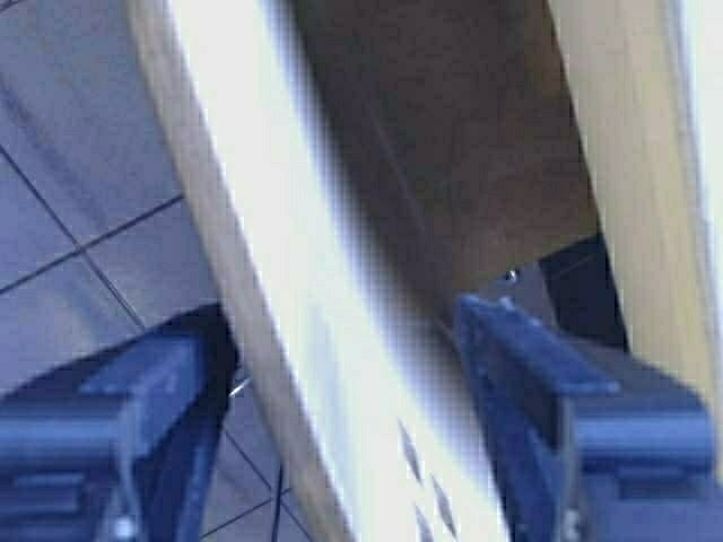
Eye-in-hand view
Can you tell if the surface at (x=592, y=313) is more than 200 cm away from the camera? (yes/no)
no
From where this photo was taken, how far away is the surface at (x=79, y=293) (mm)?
934
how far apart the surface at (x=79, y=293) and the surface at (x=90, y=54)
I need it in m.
0.292
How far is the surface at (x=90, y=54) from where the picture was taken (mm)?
808
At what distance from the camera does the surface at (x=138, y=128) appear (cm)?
85.8
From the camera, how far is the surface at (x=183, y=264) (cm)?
94.7
